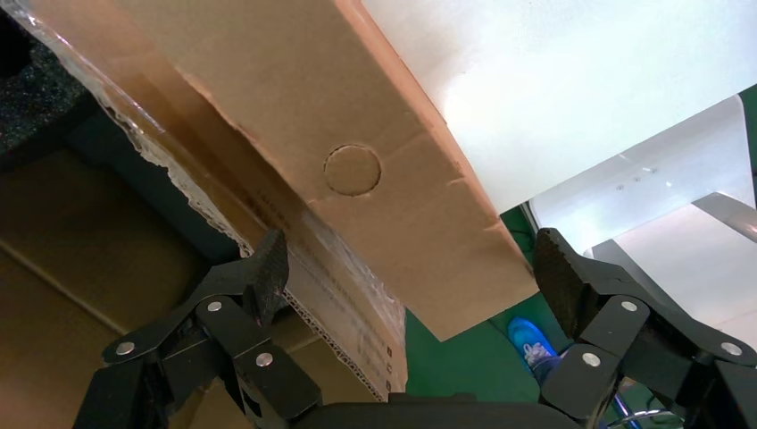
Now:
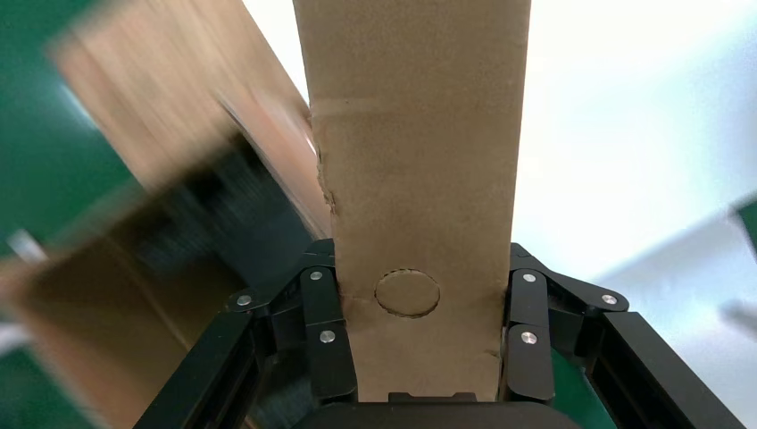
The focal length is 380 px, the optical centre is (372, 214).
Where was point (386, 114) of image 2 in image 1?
moved
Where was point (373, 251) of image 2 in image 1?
moved
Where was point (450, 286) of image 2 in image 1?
moved
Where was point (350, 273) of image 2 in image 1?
moved
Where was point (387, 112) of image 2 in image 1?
moved
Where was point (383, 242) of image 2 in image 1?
moved
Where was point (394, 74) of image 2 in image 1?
out of view
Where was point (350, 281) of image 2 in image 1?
moved
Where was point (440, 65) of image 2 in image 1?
out of view
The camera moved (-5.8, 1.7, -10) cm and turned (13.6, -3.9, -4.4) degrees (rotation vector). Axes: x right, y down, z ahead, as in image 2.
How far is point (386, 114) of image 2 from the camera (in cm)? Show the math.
In image 1: it moved, so can't triangulate
Depth by eye ≈ 10.0 cm
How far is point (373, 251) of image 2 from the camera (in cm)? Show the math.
In image 1: it moved, so can't triangulate
Depth by eye ≈ 11.6 cm
